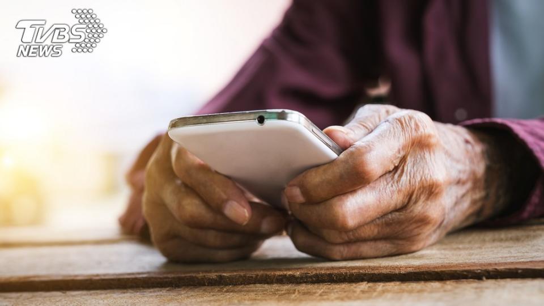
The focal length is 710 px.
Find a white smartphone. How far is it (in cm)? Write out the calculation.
Position in the image: (256, 147)
Edge pixels: (168, 133), (336, 157)
Size in the image = sqrt((336 - 168)**2 + (157 - 133)**2) = 170 px
Physical size ~ 8.6 cm
Distance = focal length * physical size / size in the image = 710 * 8.6 / 170 = 35.9 cm
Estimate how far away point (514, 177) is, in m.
0.500
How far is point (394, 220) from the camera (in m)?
0.410
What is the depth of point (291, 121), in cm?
33.4
